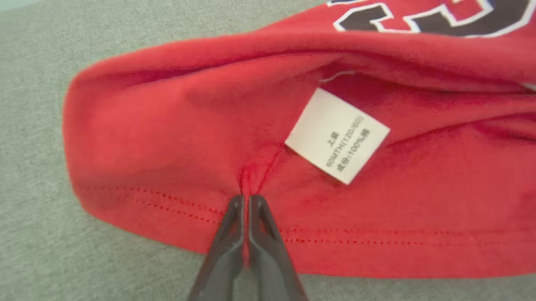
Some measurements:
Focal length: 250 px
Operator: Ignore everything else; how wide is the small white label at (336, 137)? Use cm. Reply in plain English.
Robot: I'd put it at 2.9 cm.
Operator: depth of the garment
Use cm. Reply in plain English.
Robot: 9.5 cm.
